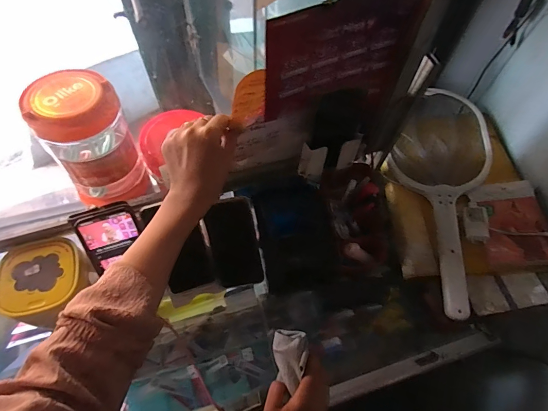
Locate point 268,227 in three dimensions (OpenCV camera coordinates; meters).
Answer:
(-0.009, 0.038, 0.586)

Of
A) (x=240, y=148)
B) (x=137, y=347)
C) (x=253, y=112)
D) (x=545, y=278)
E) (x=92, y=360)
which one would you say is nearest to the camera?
(x=92, y=360)

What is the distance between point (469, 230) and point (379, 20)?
14.93 inches

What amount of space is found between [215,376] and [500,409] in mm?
636

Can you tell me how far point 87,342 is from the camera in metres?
0.312

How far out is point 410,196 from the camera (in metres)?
0.637

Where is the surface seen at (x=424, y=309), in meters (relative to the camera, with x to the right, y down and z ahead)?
(0.302, 0.208, 0.659)

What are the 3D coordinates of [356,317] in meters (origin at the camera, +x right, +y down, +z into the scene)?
(0.165, 0.222, 0.659)

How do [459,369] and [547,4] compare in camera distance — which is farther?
[459,369]

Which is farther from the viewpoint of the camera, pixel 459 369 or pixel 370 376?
pixel 459 369

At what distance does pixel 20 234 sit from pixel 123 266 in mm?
243

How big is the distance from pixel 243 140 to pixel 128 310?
0.883 feet

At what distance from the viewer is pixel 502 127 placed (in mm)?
685

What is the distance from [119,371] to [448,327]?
591 mm

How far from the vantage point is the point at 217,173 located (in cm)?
40.4

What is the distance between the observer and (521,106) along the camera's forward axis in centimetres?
63.5

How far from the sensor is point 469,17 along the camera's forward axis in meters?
0.730

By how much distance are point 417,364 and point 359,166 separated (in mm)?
354

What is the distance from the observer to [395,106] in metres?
0.522

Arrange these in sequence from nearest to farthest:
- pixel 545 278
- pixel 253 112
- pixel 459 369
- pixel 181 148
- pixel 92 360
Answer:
pixel 92 360 < pixel 181 148 < pixel 253 112 < pixel 545 278 < pixel 459 369

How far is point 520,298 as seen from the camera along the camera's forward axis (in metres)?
0.538

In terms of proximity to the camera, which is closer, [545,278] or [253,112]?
[253,112]

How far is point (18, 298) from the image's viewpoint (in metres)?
0.450
